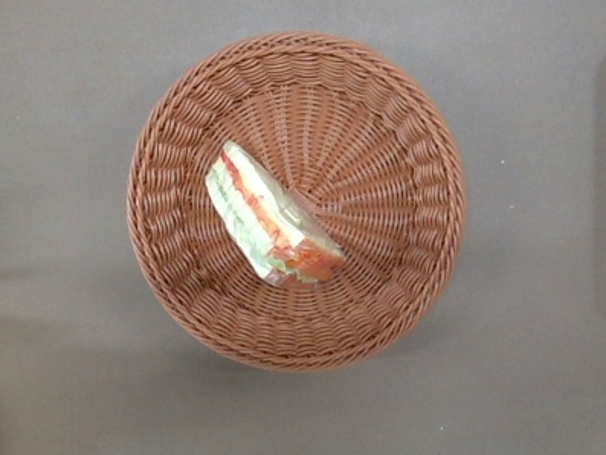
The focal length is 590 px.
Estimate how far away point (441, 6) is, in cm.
51.8
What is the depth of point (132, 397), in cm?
62.6
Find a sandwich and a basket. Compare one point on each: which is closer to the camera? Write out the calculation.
Sandwich: pixel (269, 219), depth: about 46.2 cm
Basket: pixel (399, 127), depth: about 52.3 cm
Comparison: 46.2 < 52.3
Closer: sandwich
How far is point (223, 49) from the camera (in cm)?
48.5
